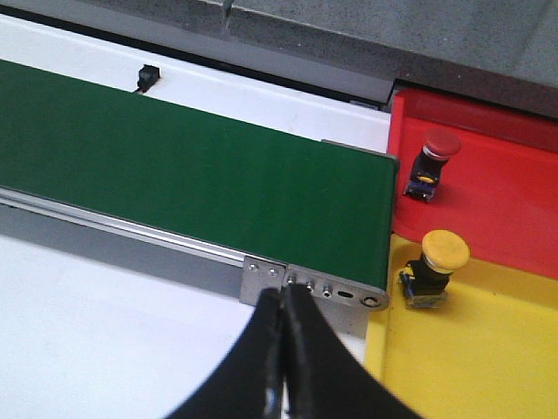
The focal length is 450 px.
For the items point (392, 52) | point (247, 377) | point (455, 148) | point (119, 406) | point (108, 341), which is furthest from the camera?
point (392, 52)

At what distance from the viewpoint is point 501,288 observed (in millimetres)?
425

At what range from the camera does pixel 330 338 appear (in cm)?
8.6

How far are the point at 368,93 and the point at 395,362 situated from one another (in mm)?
357

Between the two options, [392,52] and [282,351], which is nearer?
[282,351]

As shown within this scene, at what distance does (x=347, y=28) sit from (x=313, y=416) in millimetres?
542

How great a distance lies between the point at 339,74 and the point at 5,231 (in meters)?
0.417

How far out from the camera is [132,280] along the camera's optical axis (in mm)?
397

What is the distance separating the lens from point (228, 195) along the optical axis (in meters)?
0.381

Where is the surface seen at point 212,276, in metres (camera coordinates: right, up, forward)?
(-0.060, -0.060, 0.409)

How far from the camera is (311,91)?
615 mm

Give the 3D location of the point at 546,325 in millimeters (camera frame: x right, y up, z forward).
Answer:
(241, -105, 412)

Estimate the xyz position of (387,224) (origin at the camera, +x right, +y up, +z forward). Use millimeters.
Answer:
(92, -12, 384)

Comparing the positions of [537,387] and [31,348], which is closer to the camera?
[31,348]

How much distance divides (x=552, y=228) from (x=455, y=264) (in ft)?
0.689

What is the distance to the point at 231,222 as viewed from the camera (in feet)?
1.193

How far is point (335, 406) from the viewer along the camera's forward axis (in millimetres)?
65

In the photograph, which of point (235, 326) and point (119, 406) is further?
point (235, 326)

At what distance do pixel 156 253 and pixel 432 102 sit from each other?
387mm

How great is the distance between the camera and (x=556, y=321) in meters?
0.416

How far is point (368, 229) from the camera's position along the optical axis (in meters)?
0.376

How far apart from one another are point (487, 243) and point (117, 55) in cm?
52.0

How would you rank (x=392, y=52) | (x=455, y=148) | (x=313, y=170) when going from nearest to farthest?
(x=313, y=170) < (x=455, y=148) < (x=392, y=52)
